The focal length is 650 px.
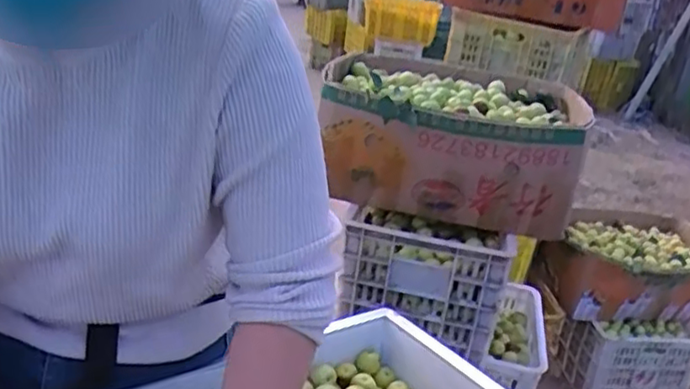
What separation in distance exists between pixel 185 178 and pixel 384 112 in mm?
598

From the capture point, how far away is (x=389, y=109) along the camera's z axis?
111.7cm

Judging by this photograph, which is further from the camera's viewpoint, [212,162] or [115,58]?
[212,162]

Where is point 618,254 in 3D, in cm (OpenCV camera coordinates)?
(80.5, 17.7, 191.9)

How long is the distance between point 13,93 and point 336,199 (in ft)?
2.361

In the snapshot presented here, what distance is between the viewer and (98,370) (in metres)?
0.683

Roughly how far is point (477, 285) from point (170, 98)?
0.776m

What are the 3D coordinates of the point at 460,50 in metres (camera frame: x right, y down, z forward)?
(0.294, -0.367, 1.660)

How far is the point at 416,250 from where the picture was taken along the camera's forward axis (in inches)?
46.02

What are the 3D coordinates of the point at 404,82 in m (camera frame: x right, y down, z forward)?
(0.119, -0.223, 1.305)

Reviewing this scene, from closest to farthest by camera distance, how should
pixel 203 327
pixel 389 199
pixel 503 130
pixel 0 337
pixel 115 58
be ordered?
pixel 115 58 → pixel 0 337 → pixel 203 327 → pixel 503 130 → pixel 389 199

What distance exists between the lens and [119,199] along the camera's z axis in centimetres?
55.7

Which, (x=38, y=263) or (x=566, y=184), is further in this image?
(x=566, y=184)

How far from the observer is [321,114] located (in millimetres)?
1149

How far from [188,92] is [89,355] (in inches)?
12.67

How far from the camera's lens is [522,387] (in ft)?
4.204

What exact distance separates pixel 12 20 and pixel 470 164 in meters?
0.793

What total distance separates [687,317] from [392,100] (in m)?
1.377

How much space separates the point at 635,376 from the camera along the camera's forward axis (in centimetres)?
194.0

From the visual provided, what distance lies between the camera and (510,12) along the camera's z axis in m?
1.661

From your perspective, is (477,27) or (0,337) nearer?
(0,337)

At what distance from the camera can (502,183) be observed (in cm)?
112.4

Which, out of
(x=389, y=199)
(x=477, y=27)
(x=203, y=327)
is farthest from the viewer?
(x=477, y=27)
